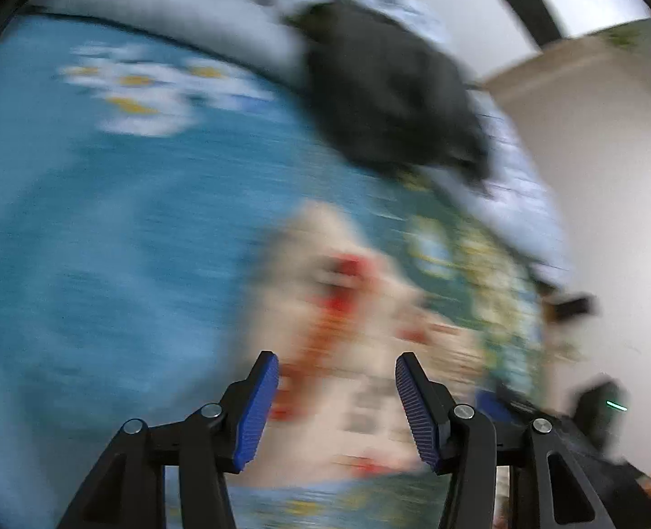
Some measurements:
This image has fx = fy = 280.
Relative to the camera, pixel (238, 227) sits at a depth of 196 mm.
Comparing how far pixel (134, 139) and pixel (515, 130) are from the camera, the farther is pixel (515, 130).
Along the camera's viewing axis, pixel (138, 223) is 154 mm out.
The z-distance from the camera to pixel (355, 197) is 279 mm.
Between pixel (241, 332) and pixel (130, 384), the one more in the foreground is pixel (130, 384).
